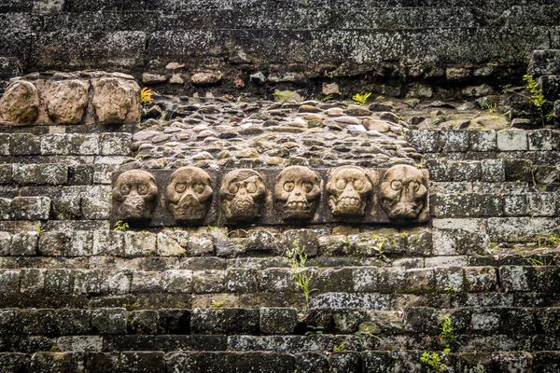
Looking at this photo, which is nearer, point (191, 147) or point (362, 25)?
point (191, 147)

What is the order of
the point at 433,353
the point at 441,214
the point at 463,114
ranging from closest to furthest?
1. the point at 433,353
2. the point at 441,214
3. the point at 463,114

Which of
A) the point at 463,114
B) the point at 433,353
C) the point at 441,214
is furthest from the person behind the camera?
the point at 463,114

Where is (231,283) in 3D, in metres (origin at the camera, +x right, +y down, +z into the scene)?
(-0.43, 0.85, 9.83)

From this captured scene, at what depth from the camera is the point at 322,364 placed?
8.59 metres

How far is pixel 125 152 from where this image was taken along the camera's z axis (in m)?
12.5

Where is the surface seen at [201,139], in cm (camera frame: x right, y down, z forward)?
(-89, -53, 1256)

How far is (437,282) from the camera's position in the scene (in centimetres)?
966

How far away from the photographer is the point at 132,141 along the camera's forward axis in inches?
497

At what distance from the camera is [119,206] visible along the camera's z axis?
38.0ft

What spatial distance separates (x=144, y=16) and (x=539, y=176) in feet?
19.6

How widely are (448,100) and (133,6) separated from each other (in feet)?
15.8

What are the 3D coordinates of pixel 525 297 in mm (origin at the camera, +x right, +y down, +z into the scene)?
(2090, 951, 9484)

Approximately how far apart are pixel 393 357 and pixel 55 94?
621 centimetres

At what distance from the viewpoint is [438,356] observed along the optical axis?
28.0 ft

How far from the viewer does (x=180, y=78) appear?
14383 mm

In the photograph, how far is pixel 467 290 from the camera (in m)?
9.60

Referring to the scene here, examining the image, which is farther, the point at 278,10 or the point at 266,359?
the point at 278,10

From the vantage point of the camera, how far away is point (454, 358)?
854 centimetres

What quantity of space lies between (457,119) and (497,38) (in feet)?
5.16

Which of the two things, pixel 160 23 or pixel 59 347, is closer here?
pixel 59 347

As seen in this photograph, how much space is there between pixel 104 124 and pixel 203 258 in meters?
3.17

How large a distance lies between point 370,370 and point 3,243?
419 cm
